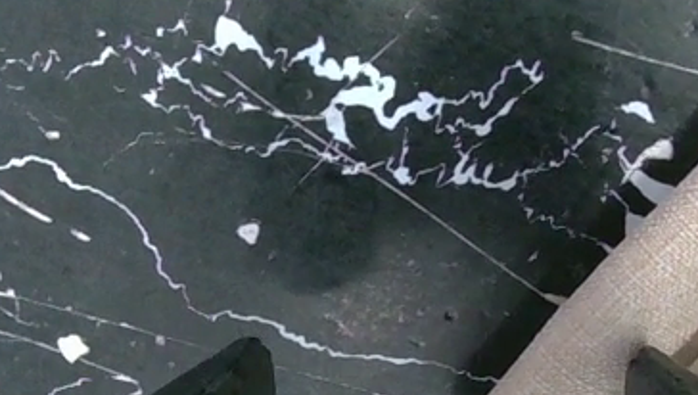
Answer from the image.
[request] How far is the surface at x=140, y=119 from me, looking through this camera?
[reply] 16 cm.
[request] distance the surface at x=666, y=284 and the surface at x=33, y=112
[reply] 12 cm.
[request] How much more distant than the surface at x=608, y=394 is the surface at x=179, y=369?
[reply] 4 cm.
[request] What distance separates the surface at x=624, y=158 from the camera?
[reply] 14 cm.
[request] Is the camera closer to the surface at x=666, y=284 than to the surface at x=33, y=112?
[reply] Yes.
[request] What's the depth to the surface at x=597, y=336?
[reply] 14 cm.
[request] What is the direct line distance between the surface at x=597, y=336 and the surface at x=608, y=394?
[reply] 1 cm.
